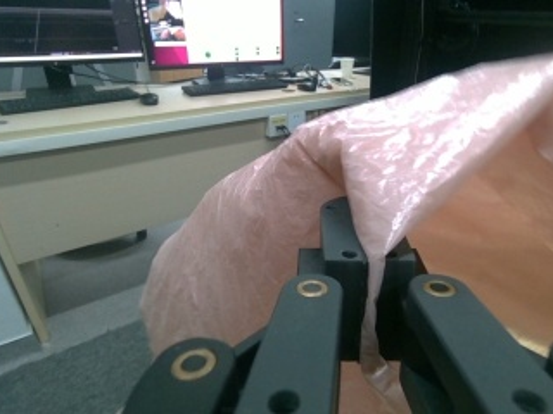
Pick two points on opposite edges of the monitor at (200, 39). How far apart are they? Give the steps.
True size ≈ 58.9 cm
Opposite edges: (146, 39), (282, 39)
Size in the image = 282 - 146 = 136 px
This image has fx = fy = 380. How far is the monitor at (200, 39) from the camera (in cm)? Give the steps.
Depth = focal length * true size / size in the image = 380 * 58.9 / 136 = 164.6 cm
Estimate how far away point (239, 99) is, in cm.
144.1
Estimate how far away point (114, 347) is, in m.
1.266
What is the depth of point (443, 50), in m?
1.355
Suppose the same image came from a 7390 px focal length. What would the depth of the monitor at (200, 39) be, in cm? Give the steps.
Depth = focal length * true size / size in the image = 7390 * 58.9 / 136 = 3200.5 cm
